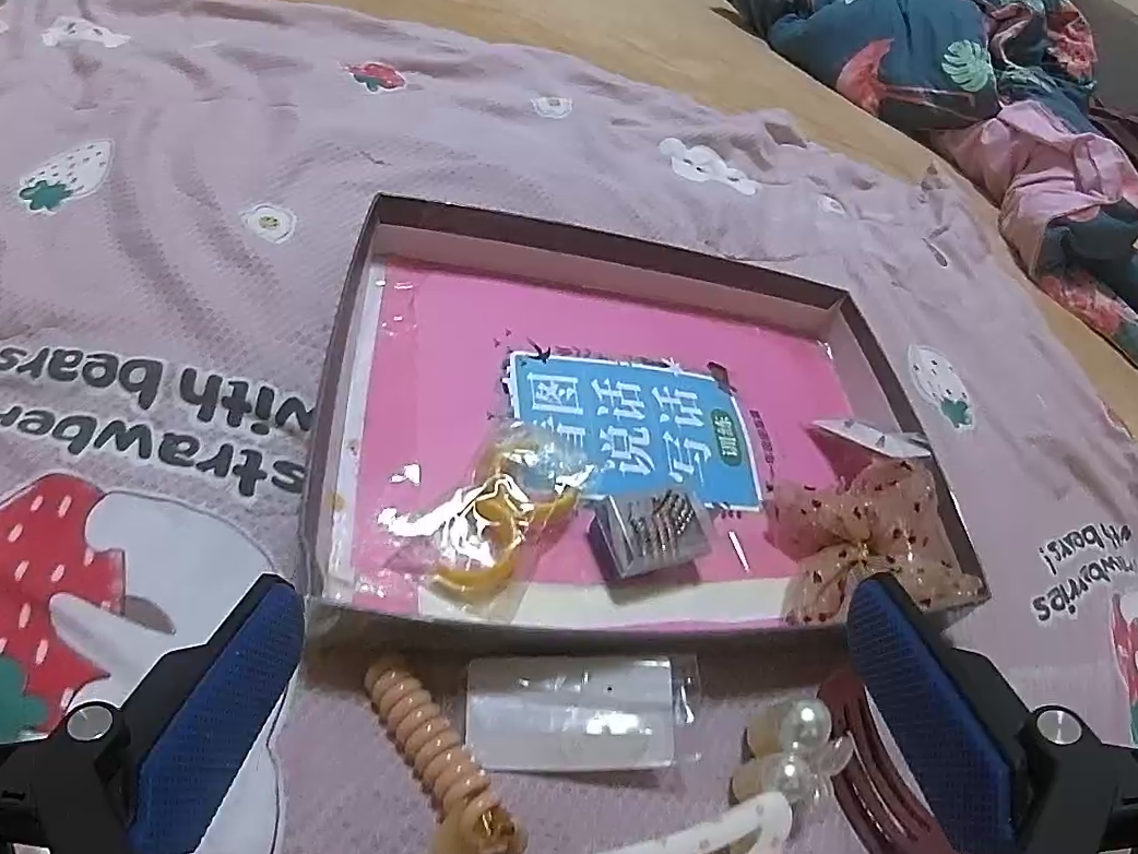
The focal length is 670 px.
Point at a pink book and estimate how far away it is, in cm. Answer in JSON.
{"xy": [442, 339], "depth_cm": 33.1}
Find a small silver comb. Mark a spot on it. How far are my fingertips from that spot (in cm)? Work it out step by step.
Where the fingertips would meet: at (570, 575), depth ≈ 13.1 cm
Small silver comb: at (652, 532), depth ≈ 26.7 cm
Forward = object depth - fingertip depth = 26.7 - 13.1 = 13.6 cm
Right of the fingertips ≈ 3.3 cm
Down from the fingertips ≈ 1.9 cm
Total distance = √(forward² + right² + down²) = √(13.6² + 3.3² + 1.9²) = 14.1 cm
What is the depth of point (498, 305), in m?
0.36
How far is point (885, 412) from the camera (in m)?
0.37
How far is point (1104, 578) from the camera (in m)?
0.36
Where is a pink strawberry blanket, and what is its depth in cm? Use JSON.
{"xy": [137, 273], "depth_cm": 28.1}
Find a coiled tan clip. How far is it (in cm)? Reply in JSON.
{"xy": [442, 754], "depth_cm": 18.6}
